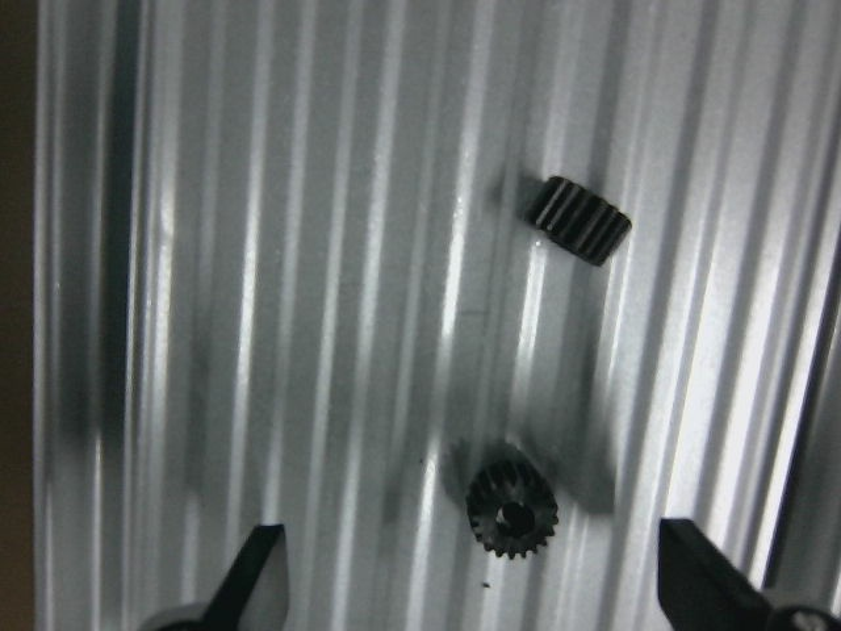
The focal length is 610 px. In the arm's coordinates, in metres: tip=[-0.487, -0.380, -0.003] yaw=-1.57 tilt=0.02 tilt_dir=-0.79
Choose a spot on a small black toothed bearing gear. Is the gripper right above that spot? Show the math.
Small black toothed bearing gear: at (513, 506)
Where the gripper would land: (468, 535)
Gap right in the image ≈ 0.010 m
Gap up in the image ≈ 0.012 m
Image right, in the arm's axes = (cos(yaw), sin(yaw)) = (cos(-1.57), sin(-1.57)) = (0.001, -1.000)
Image up, in the arm's axes = (-sin(yaw), cos(yaw)) = (1.000, 0.001)
Move = gap right × image right + gap up × image up = 0.010 × (0.001, -1.000) + 0.012 × (1.000, 0.001) = (0.012, -0.010) m
Target = tip + move = (-0.487, -0.380) + (0.012, -0.010) = (-0.475, -0.390) m
Distance to move = √(0.012² + (-0.010)²) = 0.016 m
Lined up (within 0.02 m)? 0.016 < 0.02, so yes
